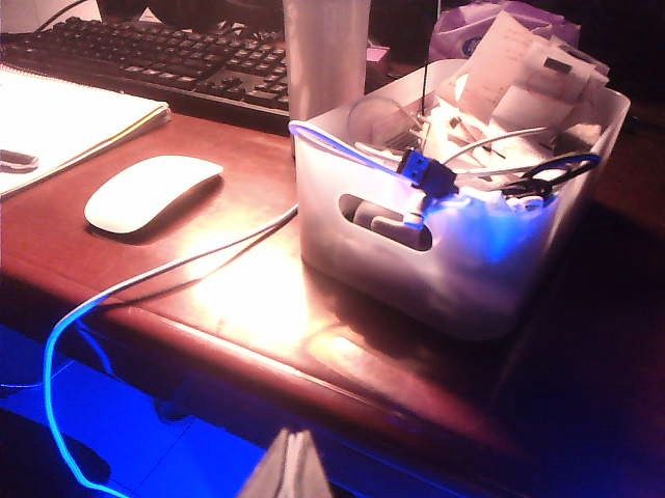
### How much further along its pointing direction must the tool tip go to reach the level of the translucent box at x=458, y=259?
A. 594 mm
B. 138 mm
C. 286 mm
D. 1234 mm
B

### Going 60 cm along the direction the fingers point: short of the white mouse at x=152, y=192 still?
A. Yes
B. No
B

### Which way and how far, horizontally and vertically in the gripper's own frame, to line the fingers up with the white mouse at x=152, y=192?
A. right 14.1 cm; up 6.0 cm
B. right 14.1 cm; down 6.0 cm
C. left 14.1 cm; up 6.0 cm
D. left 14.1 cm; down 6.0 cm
D

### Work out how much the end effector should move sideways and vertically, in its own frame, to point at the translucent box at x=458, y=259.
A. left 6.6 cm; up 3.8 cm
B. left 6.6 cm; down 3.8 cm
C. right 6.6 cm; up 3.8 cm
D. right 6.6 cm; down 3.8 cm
D

